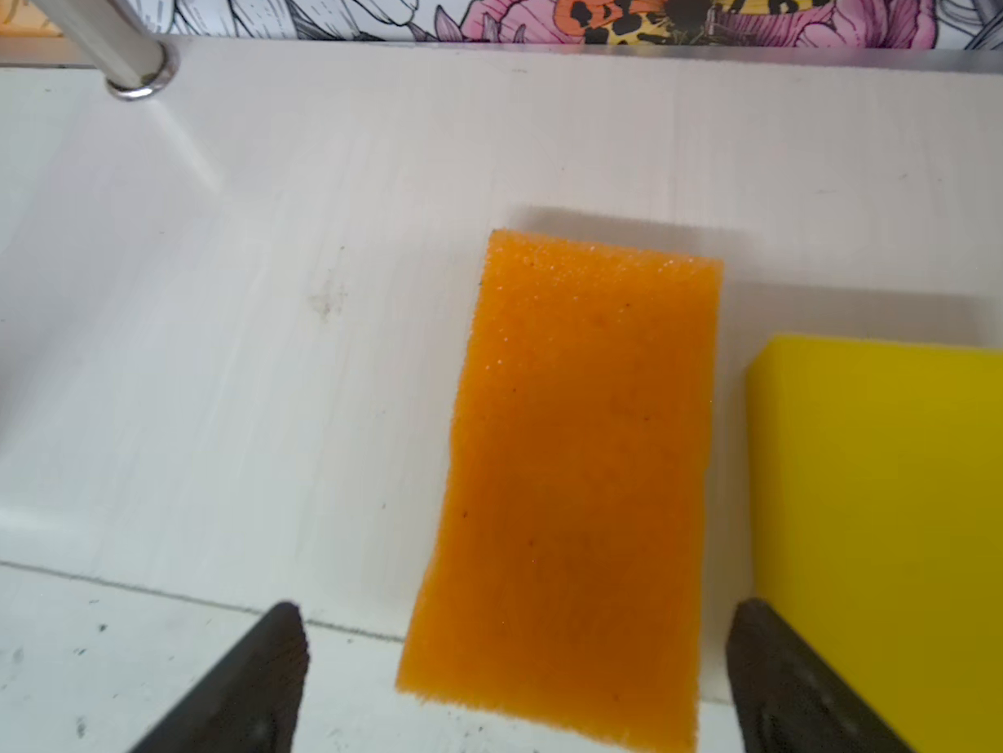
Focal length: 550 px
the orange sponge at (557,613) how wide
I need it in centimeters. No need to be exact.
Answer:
About 7 centimeters.
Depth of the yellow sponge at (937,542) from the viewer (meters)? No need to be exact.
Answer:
Close to 0.13 meters.
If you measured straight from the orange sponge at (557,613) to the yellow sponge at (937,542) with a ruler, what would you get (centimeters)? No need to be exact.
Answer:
Roughly 9 centimeters.
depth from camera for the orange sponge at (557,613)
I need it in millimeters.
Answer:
Looks like 132 millimeters.
